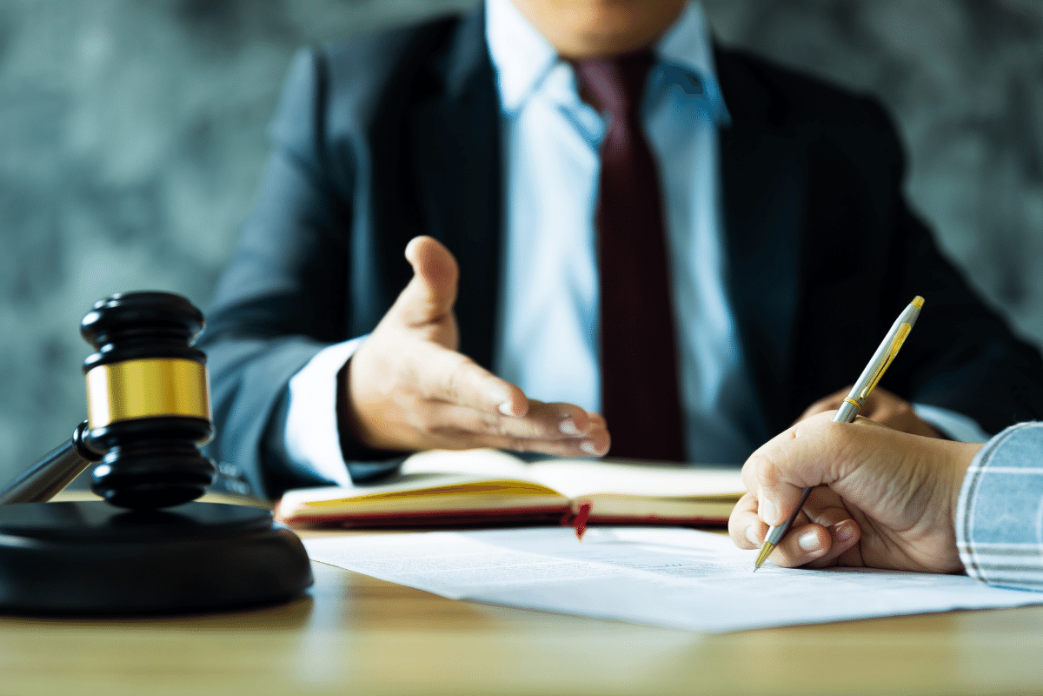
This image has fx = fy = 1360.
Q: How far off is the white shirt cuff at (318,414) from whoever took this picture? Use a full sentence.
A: The white shirt cuff at (318,414) lies at roughly 894 mm from the camera.
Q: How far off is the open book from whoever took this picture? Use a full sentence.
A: The open book lies at roughly 778 mm from the camera.
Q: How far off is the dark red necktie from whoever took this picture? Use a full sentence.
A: The dark red necktie lies at roughly 1120 mm from the camera.
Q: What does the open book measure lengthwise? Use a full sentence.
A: A ruler laid along the open book would read about 265 mm.
